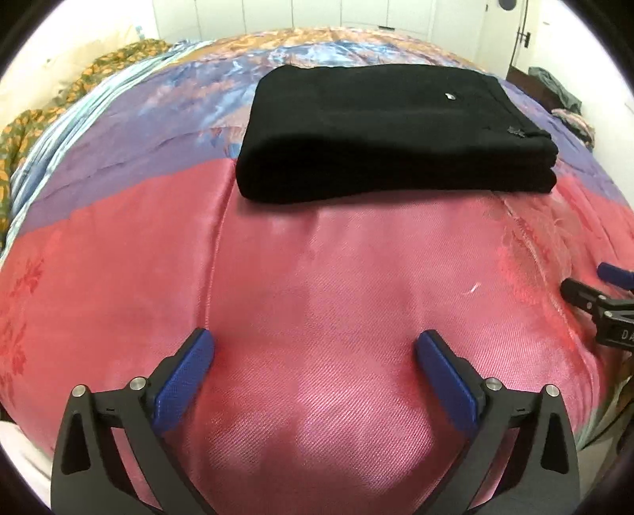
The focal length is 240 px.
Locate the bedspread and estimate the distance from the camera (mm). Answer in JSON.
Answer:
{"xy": [317, 277], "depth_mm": 118}

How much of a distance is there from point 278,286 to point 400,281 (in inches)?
2.35

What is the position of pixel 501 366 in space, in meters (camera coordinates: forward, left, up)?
(0.085, -0.091, -0.051)

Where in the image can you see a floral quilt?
[79, 91]

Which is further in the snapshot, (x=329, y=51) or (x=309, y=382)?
(x=329, y=51)

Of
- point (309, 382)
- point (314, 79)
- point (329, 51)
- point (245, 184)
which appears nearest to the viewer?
point (309, 382)

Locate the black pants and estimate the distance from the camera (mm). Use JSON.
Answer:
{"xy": [388, 135], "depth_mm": 123}

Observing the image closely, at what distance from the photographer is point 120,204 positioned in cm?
15.8

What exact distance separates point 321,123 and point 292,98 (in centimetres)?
6.5

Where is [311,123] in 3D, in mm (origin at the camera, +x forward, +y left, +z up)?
(124, 1, 79)

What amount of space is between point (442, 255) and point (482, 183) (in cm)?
8.4

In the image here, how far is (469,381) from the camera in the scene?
0.062 m

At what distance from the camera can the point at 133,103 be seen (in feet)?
1.049

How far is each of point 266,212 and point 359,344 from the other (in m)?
0.092

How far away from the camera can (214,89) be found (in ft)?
0.944

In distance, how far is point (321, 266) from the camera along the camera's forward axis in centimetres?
12.2

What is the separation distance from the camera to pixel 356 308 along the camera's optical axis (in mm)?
109

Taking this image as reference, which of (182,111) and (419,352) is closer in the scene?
(419,352)

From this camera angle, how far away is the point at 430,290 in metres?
0.112

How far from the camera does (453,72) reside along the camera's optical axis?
7.41 inches
